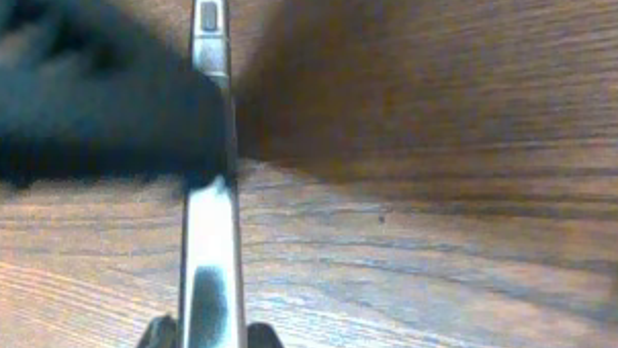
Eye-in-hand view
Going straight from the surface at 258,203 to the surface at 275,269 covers 2.1 cm.
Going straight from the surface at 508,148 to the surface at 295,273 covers 7.2 cm.
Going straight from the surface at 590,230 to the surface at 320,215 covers 7.1 cm.
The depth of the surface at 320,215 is 19.4 cm.
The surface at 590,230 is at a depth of 14.9 cm.
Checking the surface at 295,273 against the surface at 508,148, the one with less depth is the surface at 508,148.
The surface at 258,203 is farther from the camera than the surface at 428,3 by 3.4 cm.
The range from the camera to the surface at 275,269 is 20.4 cm.
